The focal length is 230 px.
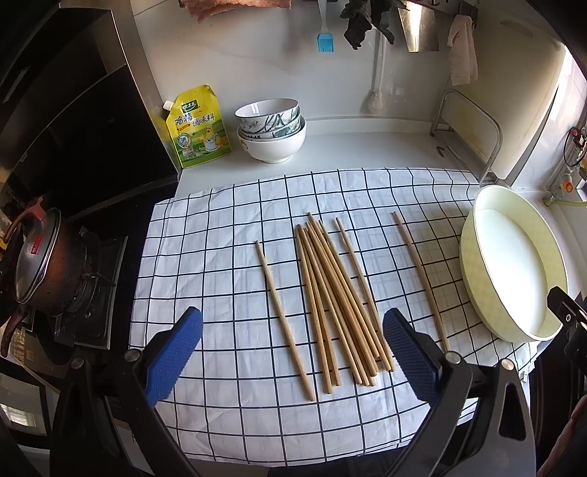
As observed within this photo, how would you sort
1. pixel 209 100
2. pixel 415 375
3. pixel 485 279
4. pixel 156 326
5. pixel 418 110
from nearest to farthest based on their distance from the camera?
pixel 415 375 → pixel 485 279 → pixel 156 326 → pixel 209 100 → pixel 418 110

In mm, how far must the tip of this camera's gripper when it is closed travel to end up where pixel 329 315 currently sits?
163

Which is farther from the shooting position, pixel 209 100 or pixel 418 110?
pixel 418 110

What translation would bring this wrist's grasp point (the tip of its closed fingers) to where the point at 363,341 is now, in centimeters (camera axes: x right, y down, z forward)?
(8.6, 8.1, 11.7)

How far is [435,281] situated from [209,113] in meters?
0.53

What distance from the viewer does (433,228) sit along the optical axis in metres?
0.34

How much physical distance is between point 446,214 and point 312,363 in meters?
0.35

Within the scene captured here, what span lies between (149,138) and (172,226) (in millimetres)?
200

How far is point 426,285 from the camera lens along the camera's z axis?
0.933 ft

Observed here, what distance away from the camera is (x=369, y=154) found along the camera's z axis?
449 millimetres

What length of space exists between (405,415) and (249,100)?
2.010 feet

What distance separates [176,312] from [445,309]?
0.39 meters

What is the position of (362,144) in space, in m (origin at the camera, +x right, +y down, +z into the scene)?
(0.161, -0.236, 0.468)

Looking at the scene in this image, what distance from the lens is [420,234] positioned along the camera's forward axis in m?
0.33

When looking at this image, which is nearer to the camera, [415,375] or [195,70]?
[415,375]

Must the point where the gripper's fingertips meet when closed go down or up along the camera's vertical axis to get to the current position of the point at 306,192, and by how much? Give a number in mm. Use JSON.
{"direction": "up", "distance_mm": 128}

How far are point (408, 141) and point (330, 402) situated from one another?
580 mm

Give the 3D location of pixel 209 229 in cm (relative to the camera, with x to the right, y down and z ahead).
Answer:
(-14.2, -2.8, 36.3)

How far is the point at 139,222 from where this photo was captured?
0.40 m

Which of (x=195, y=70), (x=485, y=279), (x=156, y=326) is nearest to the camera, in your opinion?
(x=485, y=279)

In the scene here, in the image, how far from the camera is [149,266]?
0.33 meters

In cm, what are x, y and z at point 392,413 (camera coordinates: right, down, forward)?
(12.2, 20.5, 20.0)

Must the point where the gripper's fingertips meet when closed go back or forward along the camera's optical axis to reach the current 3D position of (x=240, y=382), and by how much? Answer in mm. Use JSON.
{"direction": "forward", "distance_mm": 108}

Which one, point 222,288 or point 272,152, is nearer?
point 222,288

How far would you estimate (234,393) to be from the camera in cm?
23.1

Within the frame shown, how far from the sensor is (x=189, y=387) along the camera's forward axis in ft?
0.76

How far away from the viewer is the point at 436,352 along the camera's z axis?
0.07 meters
